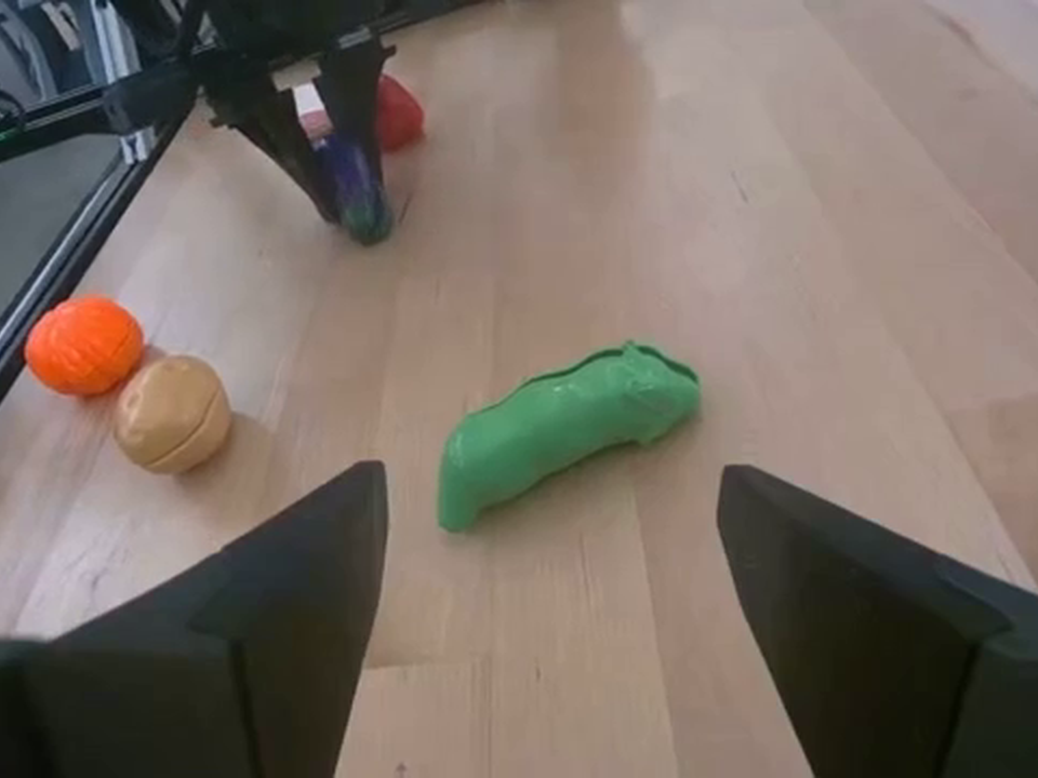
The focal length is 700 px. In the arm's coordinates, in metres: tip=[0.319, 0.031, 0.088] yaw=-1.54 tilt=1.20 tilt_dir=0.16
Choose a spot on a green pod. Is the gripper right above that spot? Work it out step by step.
Green pod: pixel (593, 407)
Spot straight below the gripper: (660, 731)
Offset right in the picture ≈ -0.002 m
Offset up in the picture ≈ 0.089 m
Picture right, in the arm's axes = (cos(yaw), sin(yaw)) = (cos(-1.54), sin(-1.54)) = (0.031, -1.000)
Picture up, in the arm's axes = (-sin(yaw), cos(yaw)) = (1.000, 0.031)
Move = offset right × picture right + offset up × picture up = -0.002 × (0.031, -1.000) + 0.089 × (1.000, 0.031) = (0.089, 0.005) m
Target = tip + move = (0.319, 0.031) + (0.089, 0.005) = (0.408, 0.036) m
Distance to move = √(0.089² + 0.005²) = 0.089 m
Lined up (within 0.02 m)? 0.089 ≥ 0.02, so no
